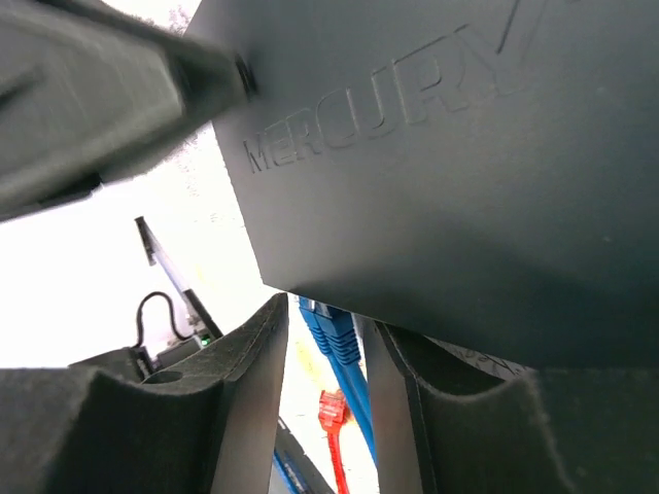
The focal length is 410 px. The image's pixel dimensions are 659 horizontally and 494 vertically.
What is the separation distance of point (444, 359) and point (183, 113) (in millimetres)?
80

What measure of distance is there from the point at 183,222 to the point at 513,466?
378 mm

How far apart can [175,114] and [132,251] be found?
0.648 metres

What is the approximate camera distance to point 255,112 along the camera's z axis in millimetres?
118

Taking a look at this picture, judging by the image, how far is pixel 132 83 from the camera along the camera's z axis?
0.300ft

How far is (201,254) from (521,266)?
33.8 centimetres

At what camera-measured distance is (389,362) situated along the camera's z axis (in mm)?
88

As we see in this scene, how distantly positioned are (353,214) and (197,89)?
2.46 inches

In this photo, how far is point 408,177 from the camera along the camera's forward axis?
0.076 metres

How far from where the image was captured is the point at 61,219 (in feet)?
1.911

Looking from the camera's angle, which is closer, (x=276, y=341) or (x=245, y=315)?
(x=276, y=341)

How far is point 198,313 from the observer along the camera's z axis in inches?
18.95

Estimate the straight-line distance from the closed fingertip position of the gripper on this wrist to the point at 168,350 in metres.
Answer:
0.352

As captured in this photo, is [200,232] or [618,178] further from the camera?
[200,232]

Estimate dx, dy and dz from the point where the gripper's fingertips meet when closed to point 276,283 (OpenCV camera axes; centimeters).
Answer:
(-1.9, -0.7, 0.8)

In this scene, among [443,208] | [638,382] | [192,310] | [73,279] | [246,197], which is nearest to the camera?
[638,382]

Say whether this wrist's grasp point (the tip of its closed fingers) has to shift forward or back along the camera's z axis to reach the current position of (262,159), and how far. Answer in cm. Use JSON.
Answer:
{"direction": "back", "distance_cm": 2.2}

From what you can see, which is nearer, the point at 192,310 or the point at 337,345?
the point at 337,345

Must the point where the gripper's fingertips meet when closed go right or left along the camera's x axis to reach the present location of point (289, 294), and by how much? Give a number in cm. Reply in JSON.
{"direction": "left", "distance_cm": 2.0}

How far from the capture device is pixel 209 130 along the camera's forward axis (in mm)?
233

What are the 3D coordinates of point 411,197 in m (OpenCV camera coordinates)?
(0.016, -0.010, 0.077)

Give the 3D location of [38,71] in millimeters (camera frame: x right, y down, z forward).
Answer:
(-70, -43, 96)

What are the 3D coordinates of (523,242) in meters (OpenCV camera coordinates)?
(0.030, -0.001, 0.061)

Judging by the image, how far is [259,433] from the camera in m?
0.091

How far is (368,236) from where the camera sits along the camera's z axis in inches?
3.70

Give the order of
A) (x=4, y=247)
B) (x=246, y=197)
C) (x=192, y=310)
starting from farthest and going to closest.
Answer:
(x=4, y=247)
(x=192, y=310)
(x=246, y=197)
